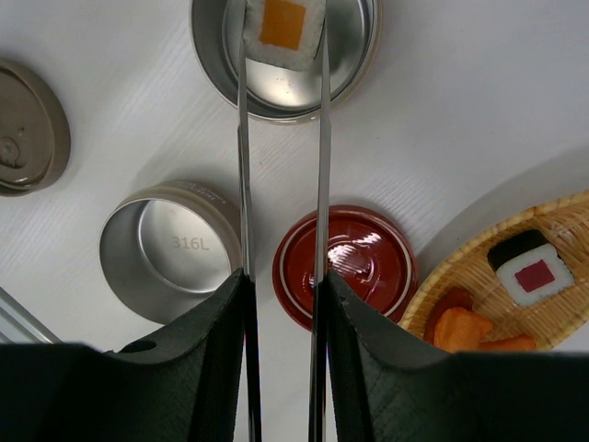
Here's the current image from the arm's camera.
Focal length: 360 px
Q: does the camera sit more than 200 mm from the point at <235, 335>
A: No.
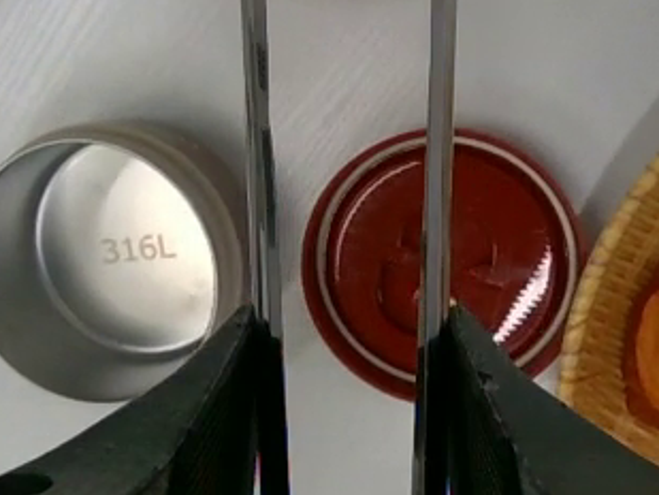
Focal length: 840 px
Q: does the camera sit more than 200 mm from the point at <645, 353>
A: Yes.
